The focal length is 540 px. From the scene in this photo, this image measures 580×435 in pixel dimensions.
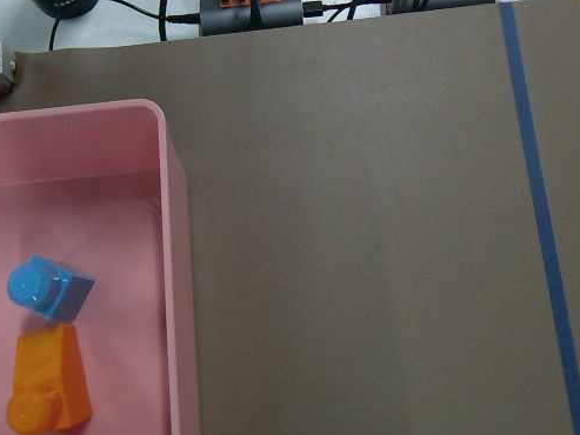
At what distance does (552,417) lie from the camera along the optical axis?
35.7 centimetres

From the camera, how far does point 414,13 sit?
1.358 ft

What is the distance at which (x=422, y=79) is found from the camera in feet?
1.326

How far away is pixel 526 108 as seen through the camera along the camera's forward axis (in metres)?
0.398

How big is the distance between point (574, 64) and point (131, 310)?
0.366 m

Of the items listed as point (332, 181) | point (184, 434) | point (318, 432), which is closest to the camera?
point (184, 434)

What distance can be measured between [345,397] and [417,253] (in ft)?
0.357

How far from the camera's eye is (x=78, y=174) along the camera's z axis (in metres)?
0.388

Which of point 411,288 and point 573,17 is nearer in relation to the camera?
point 411,288

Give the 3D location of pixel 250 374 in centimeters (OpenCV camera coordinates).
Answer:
(-2.7, 10.5, 36.5)

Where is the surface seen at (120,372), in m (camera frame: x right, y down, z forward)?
(-0.115, 0.105, 0.366)

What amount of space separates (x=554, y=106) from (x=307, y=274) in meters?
0.216

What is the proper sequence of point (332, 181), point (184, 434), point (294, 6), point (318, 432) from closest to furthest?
point (184, 434) → point (318, 432) → point (332, 181) → point (294, 6)

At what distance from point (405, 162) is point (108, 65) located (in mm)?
234

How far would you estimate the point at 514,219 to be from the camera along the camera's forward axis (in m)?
0.383

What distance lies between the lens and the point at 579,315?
0.370 m

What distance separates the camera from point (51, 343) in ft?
1.128

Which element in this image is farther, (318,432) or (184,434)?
(318,432)

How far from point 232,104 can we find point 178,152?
5.4cm

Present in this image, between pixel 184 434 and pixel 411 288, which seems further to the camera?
pixel 411 288

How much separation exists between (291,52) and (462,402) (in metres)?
0.275

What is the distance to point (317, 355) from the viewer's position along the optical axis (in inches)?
14.43

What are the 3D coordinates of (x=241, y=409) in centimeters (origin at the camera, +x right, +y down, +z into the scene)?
(-3.2, 12.7, 36.0)
